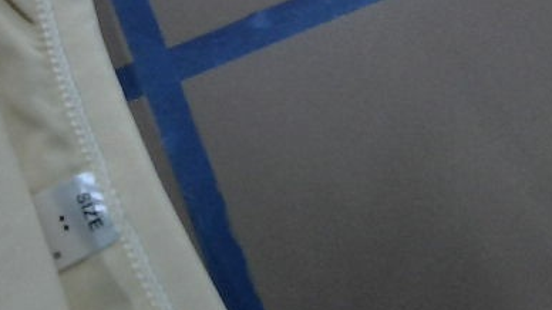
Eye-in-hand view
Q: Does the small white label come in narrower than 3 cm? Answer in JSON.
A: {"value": true}
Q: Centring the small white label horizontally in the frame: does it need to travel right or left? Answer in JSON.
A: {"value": "right"}
